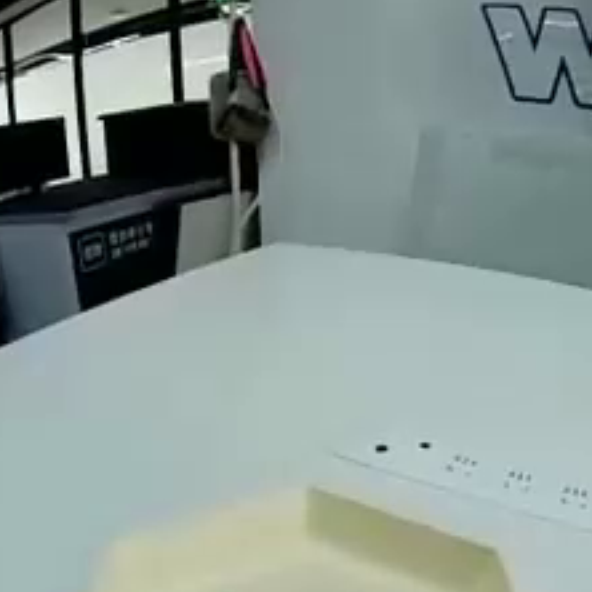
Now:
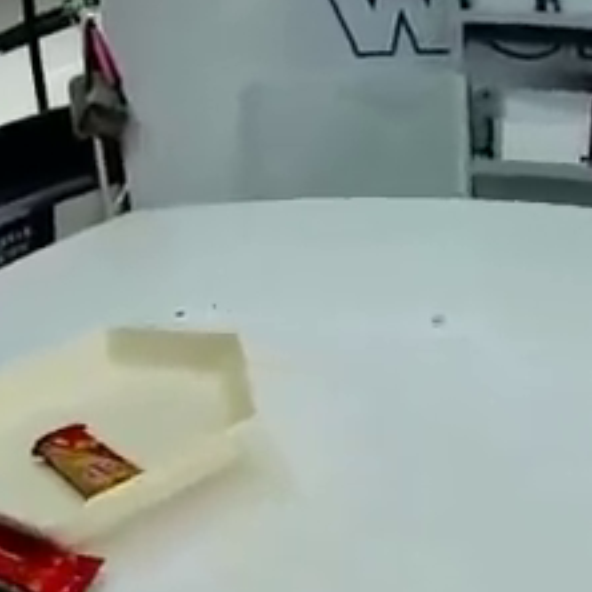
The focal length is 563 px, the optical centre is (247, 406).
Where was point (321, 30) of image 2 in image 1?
[479, 66]
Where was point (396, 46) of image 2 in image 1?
[554, 95]
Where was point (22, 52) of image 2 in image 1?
[162, 38]
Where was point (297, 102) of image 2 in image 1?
[481, 155]
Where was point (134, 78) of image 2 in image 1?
[279, 84]
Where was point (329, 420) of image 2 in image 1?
out of view
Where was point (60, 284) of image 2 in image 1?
[207, 339]
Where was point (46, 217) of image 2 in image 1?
[171, 216]
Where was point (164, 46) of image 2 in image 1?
[315, 56]
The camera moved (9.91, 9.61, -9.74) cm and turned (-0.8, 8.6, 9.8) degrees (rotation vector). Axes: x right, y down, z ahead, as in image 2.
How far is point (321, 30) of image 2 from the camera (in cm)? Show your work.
In image 1: (479, 66)
Lens distortion: too large to triangulate
Estimated depth: about 212.9 cm
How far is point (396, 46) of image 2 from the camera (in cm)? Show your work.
In image 1: (554, 95)
Lens distortion: too large to triangulate
Estimated depth: about 206.8 cm
